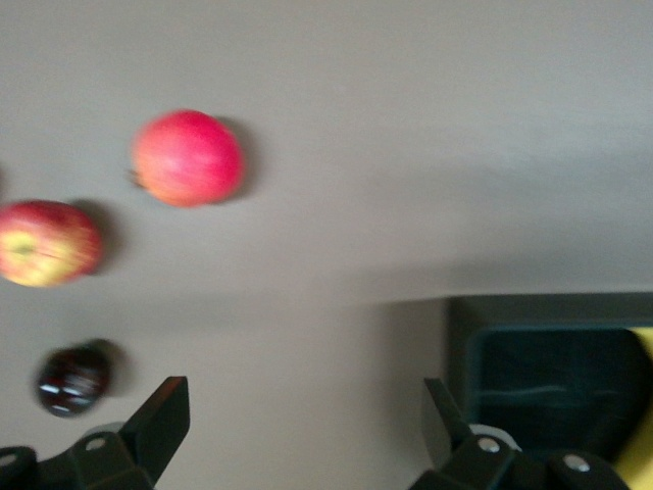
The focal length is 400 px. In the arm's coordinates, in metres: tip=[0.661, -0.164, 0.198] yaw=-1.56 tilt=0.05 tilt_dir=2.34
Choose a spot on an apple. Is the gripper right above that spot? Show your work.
Apple: at (51, 244)
Where the gripper would land: (327, 289)
Offset right in the picture: about -0.210 m
Offset up in the picture: about 0.053 m
Picture right, in the arm's axes = (cos(yaw), sin(yaw)) = (cos(-1.56), sin(-1.56)) = (0.011, -1.000)
Picture up, in the arm's axes = (-sin(yaw), cos(yaw)) = (1.000, 0.011)
Move = offset right * picture right + offset up * picture up = -0.210 * (0.011, -1.000) + 0.053 * (1.000, 0.011) = (0.051, 0.211) m
New position = tip + move = (0.661, -0.164) + (0.051, 0.211) = (0.712, 0.047) m
Distance to move = sqrt(0.051^2 + 0.211^2) = 0.217 m
Lined up (within 0.02 m)? 0.217 >= 0.02, so no
